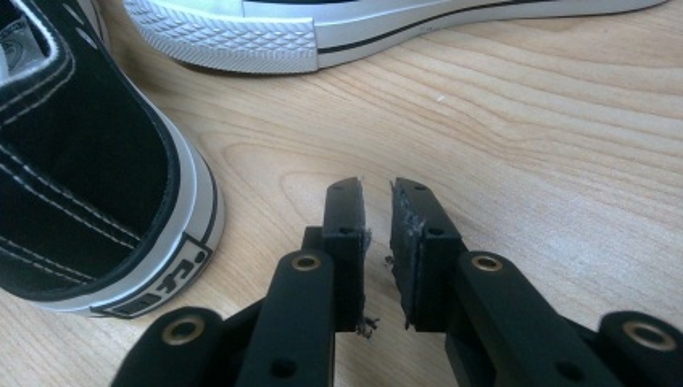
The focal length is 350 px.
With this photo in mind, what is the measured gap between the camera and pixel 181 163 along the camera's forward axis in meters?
0.109

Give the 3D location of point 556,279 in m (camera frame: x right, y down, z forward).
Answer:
(0.068, 0.027, 0.110)

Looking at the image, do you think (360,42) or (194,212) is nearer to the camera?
(194,212)

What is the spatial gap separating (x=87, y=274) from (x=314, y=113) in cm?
9.8

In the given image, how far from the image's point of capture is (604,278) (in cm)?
10.8

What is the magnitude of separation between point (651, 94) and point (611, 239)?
0.066m

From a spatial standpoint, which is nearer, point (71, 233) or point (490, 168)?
point (71, 233)

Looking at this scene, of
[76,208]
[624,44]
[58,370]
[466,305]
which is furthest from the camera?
[624,44]

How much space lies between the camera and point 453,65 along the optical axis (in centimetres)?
15.2

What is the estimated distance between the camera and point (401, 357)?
10.6cm

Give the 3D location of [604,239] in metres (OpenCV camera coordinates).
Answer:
(0.086, 0.015, 0.113)

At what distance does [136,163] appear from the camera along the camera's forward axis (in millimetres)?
102

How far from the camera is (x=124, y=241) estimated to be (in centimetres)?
10.0

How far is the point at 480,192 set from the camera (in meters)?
0.126

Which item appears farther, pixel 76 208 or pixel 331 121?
pixel 331 121

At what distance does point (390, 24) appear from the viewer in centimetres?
14.3

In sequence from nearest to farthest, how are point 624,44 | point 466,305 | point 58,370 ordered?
point 466,305 < point 58,370 < point 624,44

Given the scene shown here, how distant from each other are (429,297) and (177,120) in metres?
0.136

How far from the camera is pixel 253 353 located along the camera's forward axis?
5.0 cm

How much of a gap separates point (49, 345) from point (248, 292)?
7.2 cm

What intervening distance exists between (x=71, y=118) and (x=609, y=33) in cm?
20.0

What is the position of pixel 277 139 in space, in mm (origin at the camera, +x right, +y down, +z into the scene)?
(-26, -22, 147)

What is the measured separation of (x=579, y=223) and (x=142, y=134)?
14.3cm
